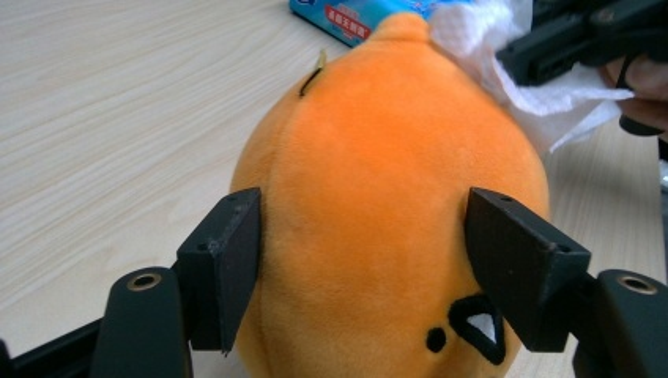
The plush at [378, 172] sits 9.2 centimeters from the camera.
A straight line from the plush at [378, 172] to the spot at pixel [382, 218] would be 1.2 centimeters long.
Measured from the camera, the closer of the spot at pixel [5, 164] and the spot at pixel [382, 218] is the spot at pixel [382, 218].
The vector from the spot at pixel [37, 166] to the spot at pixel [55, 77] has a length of 9.5 centimeters.
